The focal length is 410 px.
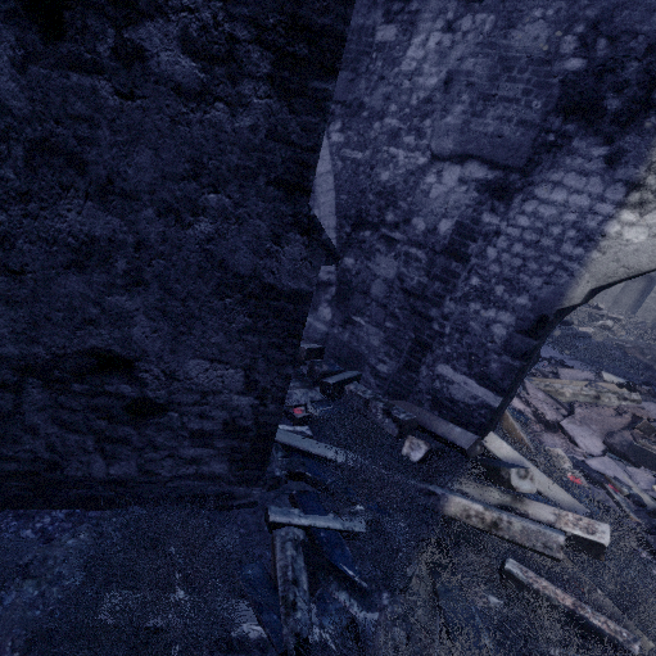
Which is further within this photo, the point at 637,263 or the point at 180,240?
the point at 637,263

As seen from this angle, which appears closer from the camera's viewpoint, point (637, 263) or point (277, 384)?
point (277, 384)

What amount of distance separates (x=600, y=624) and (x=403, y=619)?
53.9 inches

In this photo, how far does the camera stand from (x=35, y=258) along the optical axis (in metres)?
1.98

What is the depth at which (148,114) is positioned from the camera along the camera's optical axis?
188cm

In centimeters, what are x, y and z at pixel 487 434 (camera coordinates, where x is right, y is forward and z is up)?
(170, 443, -116)

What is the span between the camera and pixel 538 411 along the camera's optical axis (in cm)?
622

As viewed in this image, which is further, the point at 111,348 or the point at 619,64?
the point at 619,64

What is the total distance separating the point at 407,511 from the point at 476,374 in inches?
61.8

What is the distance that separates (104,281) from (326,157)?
3516 mm

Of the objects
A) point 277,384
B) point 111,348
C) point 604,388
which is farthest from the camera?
point 604,388

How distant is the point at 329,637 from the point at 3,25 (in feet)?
10.8

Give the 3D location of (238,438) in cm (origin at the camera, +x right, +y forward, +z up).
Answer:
(-64, 282, -79)

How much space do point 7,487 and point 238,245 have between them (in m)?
2.21

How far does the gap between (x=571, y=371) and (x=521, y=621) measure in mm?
5993

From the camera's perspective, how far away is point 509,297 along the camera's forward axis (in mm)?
3925

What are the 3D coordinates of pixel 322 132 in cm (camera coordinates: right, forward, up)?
(-3, 212, 96)

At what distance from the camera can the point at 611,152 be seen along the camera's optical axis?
11.1 feet

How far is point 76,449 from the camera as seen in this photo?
2.53 meters

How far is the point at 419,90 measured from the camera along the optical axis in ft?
13.8

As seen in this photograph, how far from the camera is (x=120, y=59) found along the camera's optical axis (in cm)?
177

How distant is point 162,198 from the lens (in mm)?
2028

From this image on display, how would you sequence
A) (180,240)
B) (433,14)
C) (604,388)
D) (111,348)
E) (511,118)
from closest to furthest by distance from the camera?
1. (180,240)
2. (111,348)
3. (511,118)
4. (433,14)
5. (604,388)
